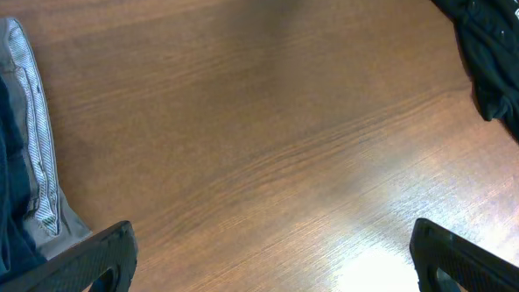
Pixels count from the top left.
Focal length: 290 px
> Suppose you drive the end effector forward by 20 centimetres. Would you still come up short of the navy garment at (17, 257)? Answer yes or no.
No.
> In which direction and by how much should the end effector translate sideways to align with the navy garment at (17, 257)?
21.7 centimetres left.
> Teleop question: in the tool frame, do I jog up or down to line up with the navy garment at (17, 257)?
Down.
